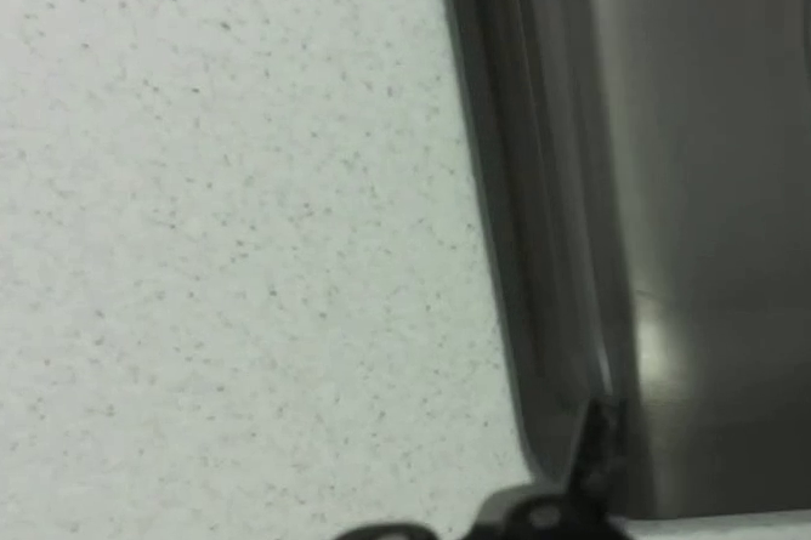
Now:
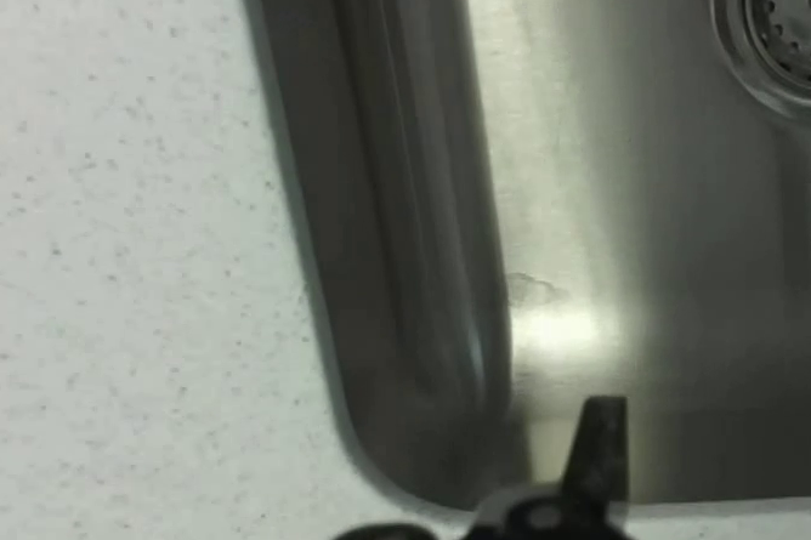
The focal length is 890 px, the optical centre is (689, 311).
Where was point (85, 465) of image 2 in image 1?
[289, 486]
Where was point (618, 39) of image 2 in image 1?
[735, 67]
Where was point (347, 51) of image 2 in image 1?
[497, 91]
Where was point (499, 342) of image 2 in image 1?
[628, 356]
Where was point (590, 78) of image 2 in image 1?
[708, 104]
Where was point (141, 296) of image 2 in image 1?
[348, 331]
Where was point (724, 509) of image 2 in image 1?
out of view
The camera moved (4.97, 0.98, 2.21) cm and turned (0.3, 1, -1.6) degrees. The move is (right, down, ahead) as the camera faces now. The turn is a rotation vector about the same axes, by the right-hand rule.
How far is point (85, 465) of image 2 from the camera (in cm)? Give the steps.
In image 1: (289, 486)
Lens distortion: small
With the camera's turn undone = (289, 486) rotated by (-0.3, -1, 1.6) degrees = (265, 481)
Shift in x = 265 − 85 = 180 px
Pixels from centre = 265 − 689 = -424 px
Depth = (focal length × move right − pixels from centre × move ahead) / shift = (890 × 4.97 − (-424) × 2.21) / 180 = (4423.3 − (-937.04)) / 180 = 5360.34 / 180 = 29.8 cm
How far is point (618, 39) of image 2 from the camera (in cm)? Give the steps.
In image 1: (735, 67)
Lens distortion: small
With the camera's turn undone = (735, 67) rotated by (-0.3, -1, 1.6) degrees = (726, 73)
Shift in x = 726 − 618 = 108 px
Pixels from centre = 726 − 689 = 37 px
Depth = (focal length × move right − pixels from centre × move ahead) / shift = (890 × 4.97 − 37 × 2.21) / 108 = (4423.3 − 81.77) / 108 = 4341.53 / 108 = 40.2 cm
